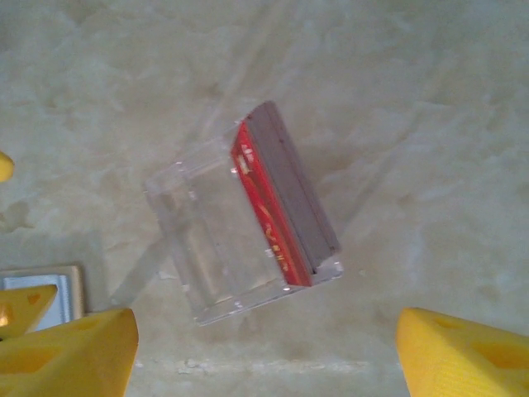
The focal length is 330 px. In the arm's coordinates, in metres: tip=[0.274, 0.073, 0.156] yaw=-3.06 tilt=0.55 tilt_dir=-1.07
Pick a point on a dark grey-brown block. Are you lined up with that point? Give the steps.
Dark grey-brown block: pixel (293, 191)
Spot straight below the gripper: (301, 279)
Error right in the picture ≈ -0.002 m
Error up in the picture ≈ 0.043 m
Picture right, in the arm's axes = (cos(yaw), sin(yaw)) = (cos(-3.06), sin(-3.06)) = (-0.997, -0.082)
Picture up, in the arm's axes = (-sin(yaw), cos(yaw)) = (0.082, -0.997)
Move = error right × picture right + error up × picture up = -0.002 × (-0.997, -0.082) + 0.043 × (0.082, -0.997) = (0.006, -0.043) m
New position = tip + move = (0.274, 0.073) + (0.006, -0.043) = (0.280, 0.030) m
Distance to move = √(0.006² + (-0.043)²) = 0.043 m
Lined up (within 0.02 m)? 0.043 ≥ 0.02, so no
